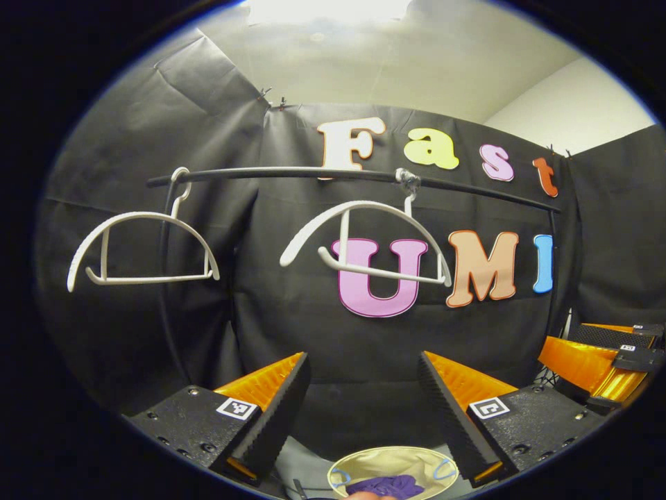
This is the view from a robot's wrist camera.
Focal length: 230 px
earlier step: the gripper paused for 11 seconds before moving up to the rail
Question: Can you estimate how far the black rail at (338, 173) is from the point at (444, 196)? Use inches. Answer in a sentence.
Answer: It comes to 21.6 in.

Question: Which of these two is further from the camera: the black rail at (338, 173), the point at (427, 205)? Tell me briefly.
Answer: The point at (427, 205).

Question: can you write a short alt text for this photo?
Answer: a fisheye view from a gripper facing a clothes rail with colorful letters on a black backdrop behind it.

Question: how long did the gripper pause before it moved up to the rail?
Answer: it paused for 11 seconds.

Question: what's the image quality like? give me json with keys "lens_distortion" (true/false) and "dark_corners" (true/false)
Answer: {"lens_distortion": true, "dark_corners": true}

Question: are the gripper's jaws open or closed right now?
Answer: open

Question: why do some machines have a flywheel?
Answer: a flywheel stores rotational energy, which helps keep the machine's speed steady.

